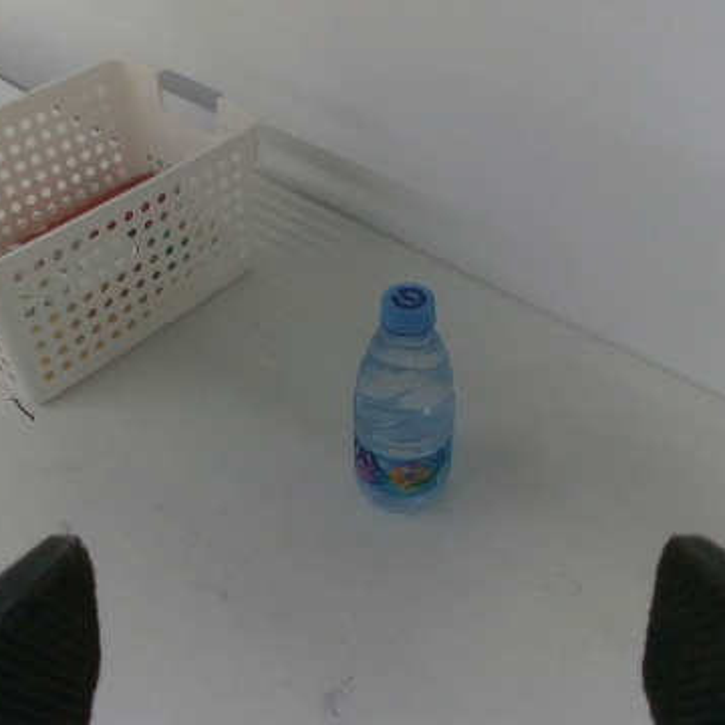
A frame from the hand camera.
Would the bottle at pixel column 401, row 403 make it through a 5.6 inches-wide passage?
Yep
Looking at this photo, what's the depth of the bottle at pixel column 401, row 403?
The bottle at pixel column 401, row 403 has a depth from the camera of 52.7 centimetres.
